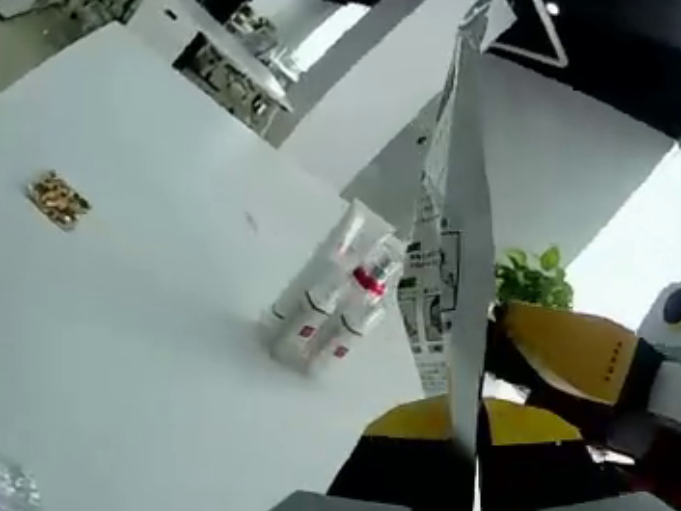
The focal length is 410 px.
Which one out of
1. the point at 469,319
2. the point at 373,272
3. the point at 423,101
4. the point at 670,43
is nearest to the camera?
the point at 469,319

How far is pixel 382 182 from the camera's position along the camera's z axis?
367.7cm

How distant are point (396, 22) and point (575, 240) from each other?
204.5cm

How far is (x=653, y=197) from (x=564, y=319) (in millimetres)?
2937

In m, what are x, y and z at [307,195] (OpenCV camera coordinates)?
(-0.089, -0.153, 1.071)

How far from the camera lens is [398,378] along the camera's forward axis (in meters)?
0.598

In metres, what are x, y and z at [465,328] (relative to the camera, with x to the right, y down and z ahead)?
(0.026, 0.016, 0.085)

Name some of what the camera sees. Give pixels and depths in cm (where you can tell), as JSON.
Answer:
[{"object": "green plant", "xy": [531, 282], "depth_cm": 115.4}, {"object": "white table", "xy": [81, 355]}, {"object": "silver tube", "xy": [454, 232]}, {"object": "small gold wrapper", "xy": [56, 197]}]

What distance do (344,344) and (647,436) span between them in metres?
0.330

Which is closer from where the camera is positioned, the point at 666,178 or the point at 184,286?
the point at 184,286

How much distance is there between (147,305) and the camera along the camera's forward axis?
1.114 ft

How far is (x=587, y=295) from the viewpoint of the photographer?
232.1cm

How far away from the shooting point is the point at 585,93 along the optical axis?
2762 millimetres

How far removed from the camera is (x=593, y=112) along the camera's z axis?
2.664 meters

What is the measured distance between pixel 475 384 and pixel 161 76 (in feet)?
3.181

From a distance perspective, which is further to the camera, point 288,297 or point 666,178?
point 666,178

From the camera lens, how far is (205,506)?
0.227 metres

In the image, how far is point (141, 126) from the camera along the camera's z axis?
580 millimetres
